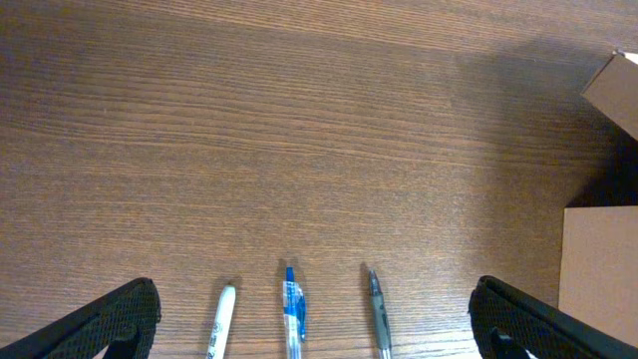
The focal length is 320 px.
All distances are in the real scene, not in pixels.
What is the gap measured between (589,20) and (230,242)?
0.399 metres

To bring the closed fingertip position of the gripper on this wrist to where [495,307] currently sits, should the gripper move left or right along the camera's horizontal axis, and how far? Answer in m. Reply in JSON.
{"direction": "right", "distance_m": 0.047}

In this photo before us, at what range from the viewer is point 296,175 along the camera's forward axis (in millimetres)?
256

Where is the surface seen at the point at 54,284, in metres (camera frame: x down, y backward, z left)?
(0.072, -0.222, 0.184)

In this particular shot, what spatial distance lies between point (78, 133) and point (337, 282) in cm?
22.4

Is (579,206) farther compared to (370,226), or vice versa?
(579,206)

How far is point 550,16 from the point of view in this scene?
31.2 cm

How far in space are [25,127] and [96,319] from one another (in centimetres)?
24.2

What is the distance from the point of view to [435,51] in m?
0.289

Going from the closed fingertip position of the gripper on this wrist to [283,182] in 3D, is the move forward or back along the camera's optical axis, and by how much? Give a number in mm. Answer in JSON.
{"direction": "forward", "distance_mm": 159}

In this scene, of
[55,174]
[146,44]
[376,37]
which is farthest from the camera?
[376,37]

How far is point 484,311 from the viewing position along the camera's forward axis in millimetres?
88

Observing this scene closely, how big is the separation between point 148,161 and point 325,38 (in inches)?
6.85

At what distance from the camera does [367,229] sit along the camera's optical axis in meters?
0.259

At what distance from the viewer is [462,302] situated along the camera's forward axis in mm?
262

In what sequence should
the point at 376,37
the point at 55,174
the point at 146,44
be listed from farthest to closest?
1. the point at 376,37
2. the point at 146,44
3. the point at 55,174

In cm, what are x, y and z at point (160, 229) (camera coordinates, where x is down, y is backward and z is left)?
(3.6, -23.7, 11.7)

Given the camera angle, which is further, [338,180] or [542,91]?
[542,91]

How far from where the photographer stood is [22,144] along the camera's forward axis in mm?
231

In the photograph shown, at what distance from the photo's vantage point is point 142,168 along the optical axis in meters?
0.240

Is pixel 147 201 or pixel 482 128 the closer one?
pixel 147 201

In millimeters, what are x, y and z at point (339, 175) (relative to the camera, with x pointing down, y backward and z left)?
(-4, -261, -16)

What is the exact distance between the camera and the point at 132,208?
9.28 inches

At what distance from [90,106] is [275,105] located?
0.138 meters

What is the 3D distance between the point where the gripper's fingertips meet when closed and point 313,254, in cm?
15.7

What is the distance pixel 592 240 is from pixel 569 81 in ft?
0.499

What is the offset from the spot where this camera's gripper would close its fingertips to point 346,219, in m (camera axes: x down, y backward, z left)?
(-0.003, -0.162, -0.022)
